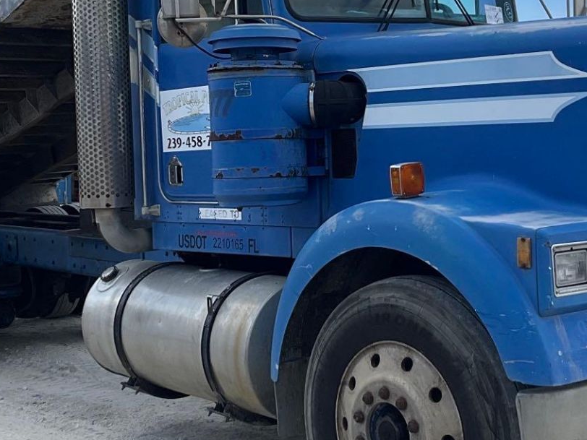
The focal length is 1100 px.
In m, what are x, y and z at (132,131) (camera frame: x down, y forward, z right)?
(-0.50, 6.22, -0.91)

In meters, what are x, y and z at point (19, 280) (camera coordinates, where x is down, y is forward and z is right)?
(0.52, 9.56, -2.36)

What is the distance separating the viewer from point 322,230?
4.56 metres

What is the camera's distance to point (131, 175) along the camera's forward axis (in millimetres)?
6269

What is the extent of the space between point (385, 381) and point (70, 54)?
4111 mm

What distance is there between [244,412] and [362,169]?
147 cm

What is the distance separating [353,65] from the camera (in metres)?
5.04

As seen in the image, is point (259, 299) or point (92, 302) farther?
point (92, 302)

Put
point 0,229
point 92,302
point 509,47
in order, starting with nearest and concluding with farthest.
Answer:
point 509,47 → point 92,302 → point 0,229

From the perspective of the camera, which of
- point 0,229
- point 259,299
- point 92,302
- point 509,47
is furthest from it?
point 0,229

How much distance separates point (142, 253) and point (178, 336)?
3.39 ft

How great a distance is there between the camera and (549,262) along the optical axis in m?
3.73

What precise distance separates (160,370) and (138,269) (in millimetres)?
712

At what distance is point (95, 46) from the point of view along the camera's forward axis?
6.09 m

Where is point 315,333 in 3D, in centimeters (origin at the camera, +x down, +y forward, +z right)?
(50, 493, 10)

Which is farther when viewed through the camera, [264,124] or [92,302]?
[92,302]

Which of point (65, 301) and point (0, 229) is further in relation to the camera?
point (65, 301)

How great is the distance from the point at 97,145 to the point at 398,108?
207 cm

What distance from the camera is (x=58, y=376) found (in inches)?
325

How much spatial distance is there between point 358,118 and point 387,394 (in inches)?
54.4

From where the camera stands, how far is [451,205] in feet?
13.8

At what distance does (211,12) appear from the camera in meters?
5.43

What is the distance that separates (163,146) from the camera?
6039mm
